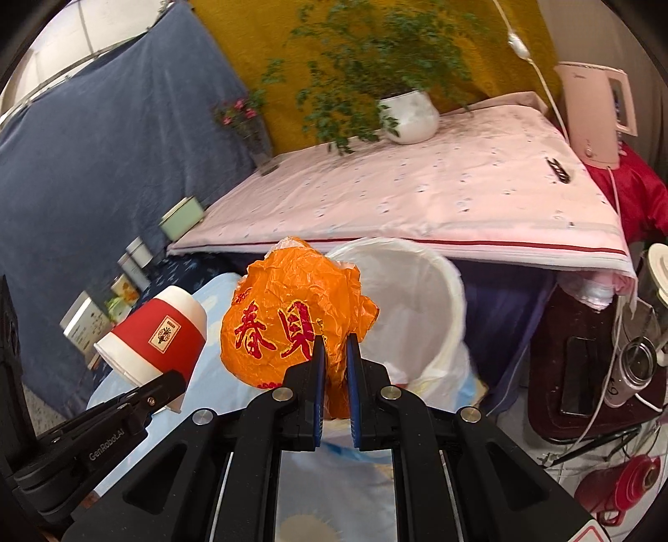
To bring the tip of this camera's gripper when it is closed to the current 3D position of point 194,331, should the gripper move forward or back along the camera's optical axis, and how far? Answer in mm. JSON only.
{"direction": "forward", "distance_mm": 50}

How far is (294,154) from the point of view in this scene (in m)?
1.175

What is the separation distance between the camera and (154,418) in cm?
29.1

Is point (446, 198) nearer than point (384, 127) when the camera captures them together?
Yes

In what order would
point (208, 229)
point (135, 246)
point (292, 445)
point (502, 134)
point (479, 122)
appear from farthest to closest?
point (135, 246)
point (208, 229)
point (479, 122)
point (502, 134)
point (292, 445)

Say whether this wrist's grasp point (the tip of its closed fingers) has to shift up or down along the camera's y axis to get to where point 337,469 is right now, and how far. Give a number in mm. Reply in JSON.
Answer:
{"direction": "down", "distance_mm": 149}

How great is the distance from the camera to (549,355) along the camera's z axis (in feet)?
1.191

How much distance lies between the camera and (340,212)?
0.423 meters

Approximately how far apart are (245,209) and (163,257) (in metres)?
0.590

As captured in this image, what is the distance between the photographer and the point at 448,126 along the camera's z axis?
603 mm

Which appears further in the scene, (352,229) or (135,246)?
(135,246)

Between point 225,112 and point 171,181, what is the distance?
1.312ft

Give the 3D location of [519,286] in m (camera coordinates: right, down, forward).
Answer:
(0.378, 0.012, 0.436)

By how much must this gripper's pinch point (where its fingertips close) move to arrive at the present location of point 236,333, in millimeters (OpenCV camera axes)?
(-64, -3, 24)

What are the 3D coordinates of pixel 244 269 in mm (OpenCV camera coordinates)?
(-355, -41, 962)

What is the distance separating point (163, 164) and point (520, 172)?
127.7 centimetres

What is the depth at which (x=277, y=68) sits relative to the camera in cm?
52.6

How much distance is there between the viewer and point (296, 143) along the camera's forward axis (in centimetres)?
112.7

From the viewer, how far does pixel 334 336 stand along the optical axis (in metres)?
0.113

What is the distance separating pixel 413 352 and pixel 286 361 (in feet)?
1.040

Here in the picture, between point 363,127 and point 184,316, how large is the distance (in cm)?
62.1

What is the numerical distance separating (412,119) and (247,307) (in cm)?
60.2

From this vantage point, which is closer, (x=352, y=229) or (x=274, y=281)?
(x=274, y=281)

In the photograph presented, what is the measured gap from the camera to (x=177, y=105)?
32.86 inches

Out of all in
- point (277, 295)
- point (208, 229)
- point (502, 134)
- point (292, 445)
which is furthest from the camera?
point (208, 229)

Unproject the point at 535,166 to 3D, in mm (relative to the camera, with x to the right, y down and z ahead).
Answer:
(333, -190, 302)

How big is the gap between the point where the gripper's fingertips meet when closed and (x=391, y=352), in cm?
33.4
